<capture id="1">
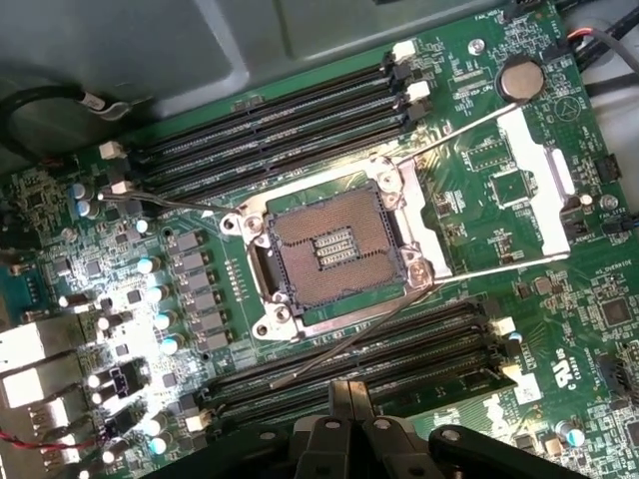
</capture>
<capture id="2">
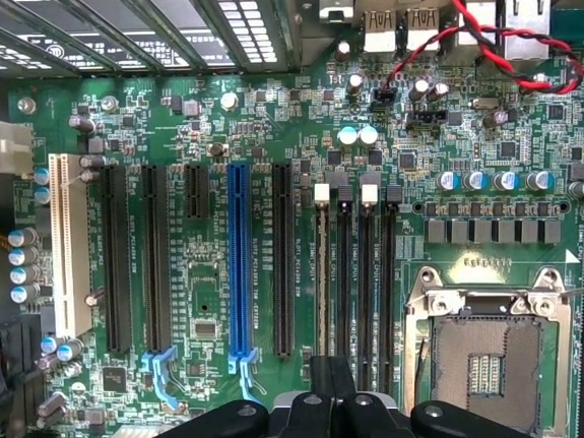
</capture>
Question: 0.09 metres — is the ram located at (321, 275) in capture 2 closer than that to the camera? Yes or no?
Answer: No.

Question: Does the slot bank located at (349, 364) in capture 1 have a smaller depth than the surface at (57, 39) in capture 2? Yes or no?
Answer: No.

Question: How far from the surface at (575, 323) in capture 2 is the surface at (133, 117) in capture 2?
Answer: Around 0.232 metres.

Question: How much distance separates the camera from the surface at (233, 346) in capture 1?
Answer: Around 0.199 metres.

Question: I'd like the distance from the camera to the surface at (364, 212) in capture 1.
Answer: Around 0.196 metres.

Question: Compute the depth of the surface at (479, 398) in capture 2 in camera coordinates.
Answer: Around 0.188 metres.

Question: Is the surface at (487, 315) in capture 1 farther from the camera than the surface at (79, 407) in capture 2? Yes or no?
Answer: No.

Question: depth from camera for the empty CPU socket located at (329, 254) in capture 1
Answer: Around 0.197 metres.

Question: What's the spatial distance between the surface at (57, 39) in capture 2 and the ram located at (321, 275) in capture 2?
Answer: Around 0.145 metres.

